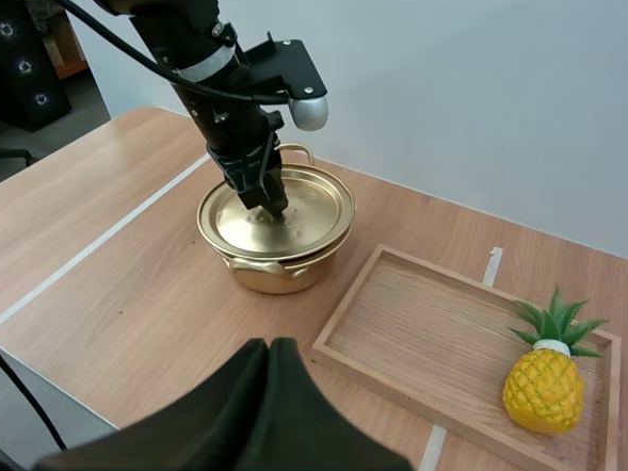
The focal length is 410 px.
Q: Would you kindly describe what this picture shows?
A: A black robot arm reaches down to the lid of a gold pot on a wooden table, beside a wooden tray holding a pineapple.
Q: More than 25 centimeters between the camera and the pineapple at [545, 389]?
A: yes
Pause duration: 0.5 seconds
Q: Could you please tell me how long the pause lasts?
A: 0.5 seconds
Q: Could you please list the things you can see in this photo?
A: I can see a black robot arm, a gold pot with a lid, a wooden tray, and a pineapple on a wooden table.
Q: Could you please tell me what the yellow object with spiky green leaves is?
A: It is a pineapple, likely an artificial one.
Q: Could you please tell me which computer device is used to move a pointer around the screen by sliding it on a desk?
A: A mouse
